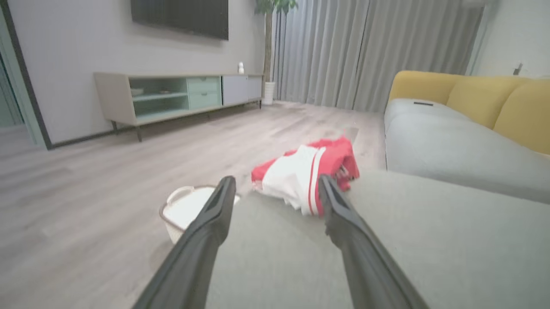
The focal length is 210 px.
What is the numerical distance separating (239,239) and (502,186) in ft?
2.55

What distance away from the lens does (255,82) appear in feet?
9.57

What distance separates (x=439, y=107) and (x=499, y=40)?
1.31 meters

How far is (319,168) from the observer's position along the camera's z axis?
31.7 centimetres

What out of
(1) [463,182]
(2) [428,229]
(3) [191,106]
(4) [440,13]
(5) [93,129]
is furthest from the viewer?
(4) [440,13]

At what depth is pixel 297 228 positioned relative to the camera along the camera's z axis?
0.32m

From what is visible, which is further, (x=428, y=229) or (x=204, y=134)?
(x=204, y=134)

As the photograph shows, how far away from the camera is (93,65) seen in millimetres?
1532

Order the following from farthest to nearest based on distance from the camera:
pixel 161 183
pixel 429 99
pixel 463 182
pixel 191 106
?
pixel 429 99 → pixel 191 106 → pixel 161 183 → pixel 463 182

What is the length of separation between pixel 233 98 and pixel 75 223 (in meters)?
2.04

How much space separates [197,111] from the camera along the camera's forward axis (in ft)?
6.87

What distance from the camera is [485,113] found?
4.756 feet

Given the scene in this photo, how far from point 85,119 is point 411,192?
2145 mm

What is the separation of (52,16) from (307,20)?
342.0cm

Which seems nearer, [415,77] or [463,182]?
[463,182]

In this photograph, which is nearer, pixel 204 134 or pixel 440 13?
pixel 204 134

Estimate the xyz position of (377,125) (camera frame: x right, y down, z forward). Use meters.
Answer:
(1.338, -0.500, 2.699)

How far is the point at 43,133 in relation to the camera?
1.37 metres

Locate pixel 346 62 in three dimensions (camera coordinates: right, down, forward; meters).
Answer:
(1.216, -1.733, 3.534)

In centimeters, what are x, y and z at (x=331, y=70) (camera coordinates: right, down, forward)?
(99.7, -165.5, 368.1)

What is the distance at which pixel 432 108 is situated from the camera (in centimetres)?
168.4

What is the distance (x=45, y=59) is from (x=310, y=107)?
323.9 centimetres

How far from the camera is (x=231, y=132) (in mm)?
2013
